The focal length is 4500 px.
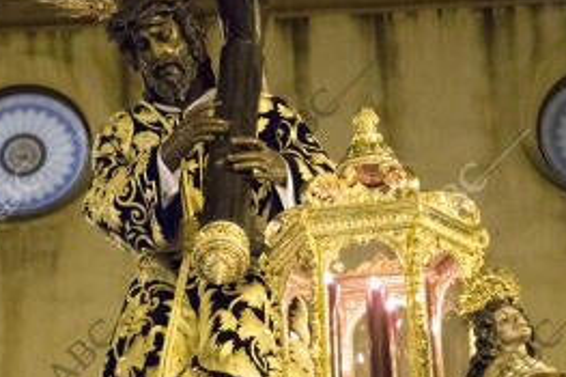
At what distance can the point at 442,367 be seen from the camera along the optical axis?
11506 mm

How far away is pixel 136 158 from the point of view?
13902 millimetres

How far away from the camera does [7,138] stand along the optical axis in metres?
26.2

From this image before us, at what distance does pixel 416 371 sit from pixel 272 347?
1393 mm

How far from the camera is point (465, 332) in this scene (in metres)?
11.5

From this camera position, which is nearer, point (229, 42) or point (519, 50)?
point (229, 42)

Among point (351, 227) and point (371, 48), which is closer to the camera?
point (351, 227)

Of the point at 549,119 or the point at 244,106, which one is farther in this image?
the point at 549,119

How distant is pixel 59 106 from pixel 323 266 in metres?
14.6

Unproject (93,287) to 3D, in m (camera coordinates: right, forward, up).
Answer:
(-1.07, 25.27, -0.56)

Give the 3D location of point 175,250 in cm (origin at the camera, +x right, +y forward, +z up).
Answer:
(-32, 1339, -19)

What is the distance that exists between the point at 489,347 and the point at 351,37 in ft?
50.3

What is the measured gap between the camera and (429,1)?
2615cm

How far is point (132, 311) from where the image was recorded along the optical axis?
13.4m

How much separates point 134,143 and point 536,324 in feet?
35.0

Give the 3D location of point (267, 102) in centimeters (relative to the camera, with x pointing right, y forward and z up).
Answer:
(-5, 1376, 26)

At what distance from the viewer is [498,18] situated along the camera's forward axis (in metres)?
26.1

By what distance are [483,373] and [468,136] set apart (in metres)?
14.8

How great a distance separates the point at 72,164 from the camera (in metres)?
25.9

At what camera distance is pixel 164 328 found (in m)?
13.1

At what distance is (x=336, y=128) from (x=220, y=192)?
12916 millimetres
